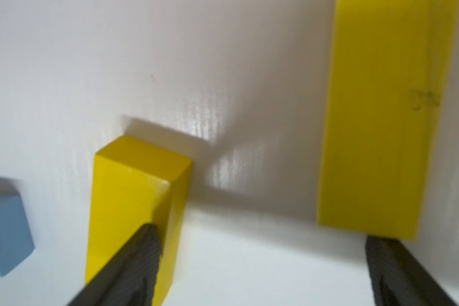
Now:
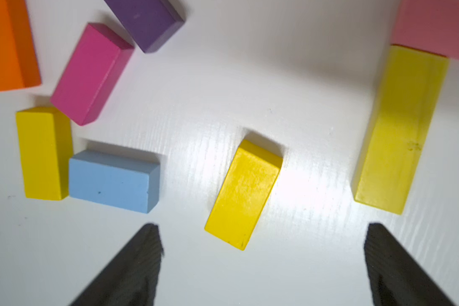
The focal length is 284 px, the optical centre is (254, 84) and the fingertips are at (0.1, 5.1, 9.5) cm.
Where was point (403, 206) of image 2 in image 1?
[415, 224]
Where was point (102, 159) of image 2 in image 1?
out of view
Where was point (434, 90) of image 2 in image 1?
out of view
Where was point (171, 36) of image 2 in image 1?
out of view
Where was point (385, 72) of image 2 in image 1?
out of view
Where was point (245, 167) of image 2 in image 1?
[117, 186]
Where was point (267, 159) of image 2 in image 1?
[151, 167]
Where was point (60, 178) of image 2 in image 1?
out of view
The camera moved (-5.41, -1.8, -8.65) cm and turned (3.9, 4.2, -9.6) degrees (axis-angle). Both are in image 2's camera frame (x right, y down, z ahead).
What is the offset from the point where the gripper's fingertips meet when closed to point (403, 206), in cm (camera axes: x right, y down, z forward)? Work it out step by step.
Match in image 1: (415, 224)
Lens distortion: small
Without the rotation = (415, 224) rotated by (-3.9, -4.2, 9.6) degrees = (367, 267)
Shift in y = 267 − 206 = 61 px
Pixels from centre = 267 − 84 = 183 px
Depth = (focal length × move down − pixels from centre × move ahead) / shift = (284 × (-1.8) − 183 × (-8.65)) / 61 = (-511.2 − (-1582.95)) / 61 = 1071.75 / 61 = 17.6 cm
Right of the camera ≈ 9.3 cm
Down from the camera ≈ 7.0 cm
From the fingertips = (right, down, depth) − fingertips = (9.3, 7.0, 17.6) − (0.1, 5.1, 9.5) = (9.2, 1.9, 8.1) cm
Would closing now pinch that exact spot? no
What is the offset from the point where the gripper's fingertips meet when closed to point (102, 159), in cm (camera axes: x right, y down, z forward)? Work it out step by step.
Match in image 1: out of view, so can't triangulate
Depth by eye ≈ 20.0 cm
Right of the camera ≈ -10.8 cm
Down from the camera ≈ 5.0 cm
From the fingertips = (right, down, depth) − fingertips = (-10.8, 5.0, 20.0) − (0.1, 5.1, 9.5) = (-10.9, -0.1, 10.5) cm
Would closing now pinch that exact spot? no
